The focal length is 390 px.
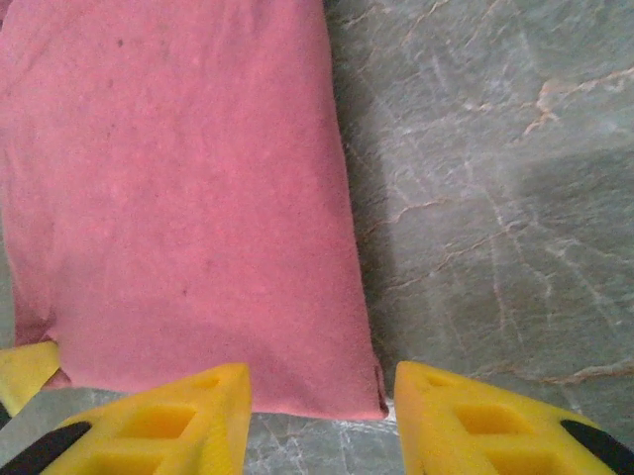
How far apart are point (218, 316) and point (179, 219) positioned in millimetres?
45

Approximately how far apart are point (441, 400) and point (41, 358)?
23.7 cm

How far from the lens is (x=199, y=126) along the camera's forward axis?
0.501 feet

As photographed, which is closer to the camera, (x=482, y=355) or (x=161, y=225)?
(x=482, y=355)

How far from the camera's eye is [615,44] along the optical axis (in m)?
0.09

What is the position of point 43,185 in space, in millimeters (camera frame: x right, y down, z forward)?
(-159, -28, 219)

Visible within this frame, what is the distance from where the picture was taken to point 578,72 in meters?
0.09

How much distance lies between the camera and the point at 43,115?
0.21m

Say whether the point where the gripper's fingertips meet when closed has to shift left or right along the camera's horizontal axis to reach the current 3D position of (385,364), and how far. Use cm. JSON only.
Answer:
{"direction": "right", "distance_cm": 2.1}

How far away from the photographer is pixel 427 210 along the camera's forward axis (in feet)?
0.37

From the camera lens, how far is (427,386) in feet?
0.25

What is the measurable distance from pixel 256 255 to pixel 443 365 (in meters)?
0.07

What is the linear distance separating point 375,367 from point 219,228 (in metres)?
0.08

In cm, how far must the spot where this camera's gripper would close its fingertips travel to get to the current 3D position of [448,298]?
4.5

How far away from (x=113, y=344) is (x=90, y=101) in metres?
0.12

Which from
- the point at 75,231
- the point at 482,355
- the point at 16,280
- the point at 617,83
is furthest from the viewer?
the point at 16,280

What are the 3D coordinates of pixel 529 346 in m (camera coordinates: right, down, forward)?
(0.056, 0.030, 0.103)

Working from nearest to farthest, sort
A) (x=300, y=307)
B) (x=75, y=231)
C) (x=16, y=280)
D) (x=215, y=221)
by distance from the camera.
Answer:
1. (x=300, y=307)
2. (x=215, y=221)
3. (x=75, y=231)
4. (x=16, y=280)

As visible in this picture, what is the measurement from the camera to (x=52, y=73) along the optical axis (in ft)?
0.69

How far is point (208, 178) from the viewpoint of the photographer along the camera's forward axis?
0.504 ft

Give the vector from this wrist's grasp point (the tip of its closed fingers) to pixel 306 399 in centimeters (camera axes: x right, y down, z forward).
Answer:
(-0.5, 2.2, 4.0)

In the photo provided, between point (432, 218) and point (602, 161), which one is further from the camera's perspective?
point (432, 218)

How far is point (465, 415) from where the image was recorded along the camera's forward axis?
0.07m

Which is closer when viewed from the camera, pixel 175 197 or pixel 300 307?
pixel 300 307

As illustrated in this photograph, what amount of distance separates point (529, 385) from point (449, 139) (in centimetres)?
7.1

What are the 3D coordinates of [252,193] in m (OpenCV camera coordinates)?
(-0.025, -0.015, 0.142)

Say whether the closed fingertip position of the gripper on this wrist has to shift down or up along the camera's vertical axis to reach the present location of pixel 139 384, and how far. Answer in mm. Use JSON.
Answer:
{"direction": "down", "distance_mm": 37}
